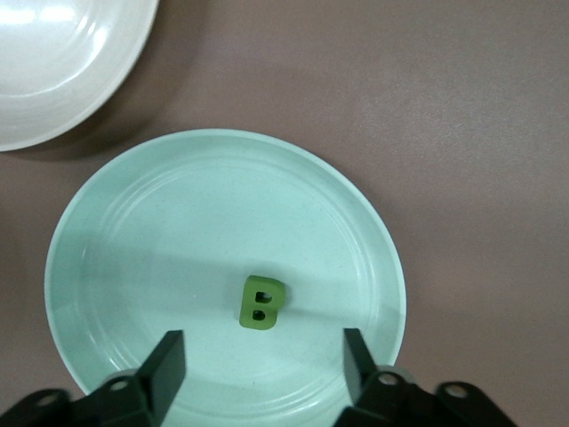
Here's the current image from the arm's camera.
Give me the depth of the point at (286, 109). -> 19.2 centimeters
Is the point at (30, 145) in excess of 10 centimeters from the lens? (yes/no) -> yes
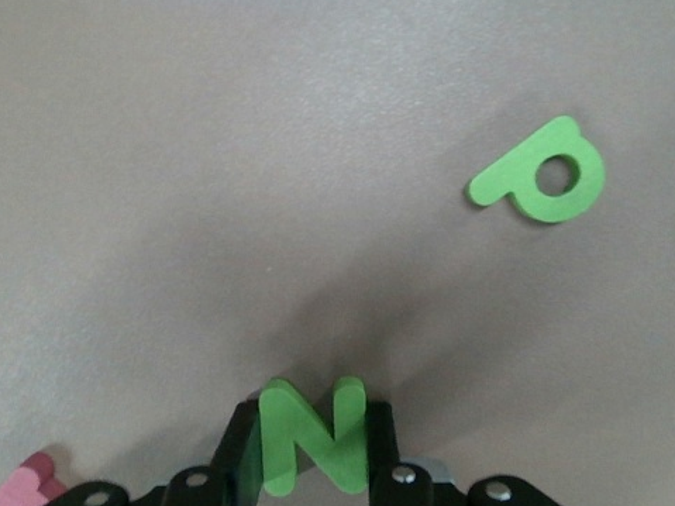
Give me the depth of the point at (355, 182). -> 14.8 centimeters
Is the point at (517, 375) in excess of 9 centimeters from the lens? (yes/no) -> yes
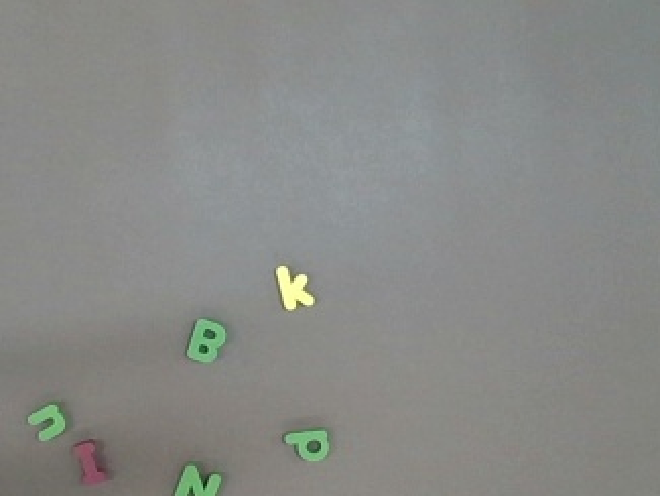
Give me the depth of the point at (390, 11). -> 60.6 centimeters
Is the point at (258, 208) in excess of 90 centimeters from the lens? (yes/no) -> no
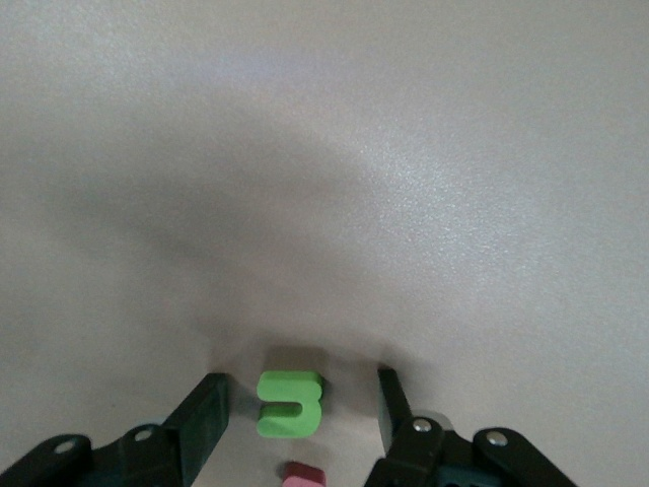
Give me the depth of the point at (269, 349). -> 14.9 centimeters
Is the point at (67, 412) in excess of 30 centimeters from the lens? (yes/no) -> no
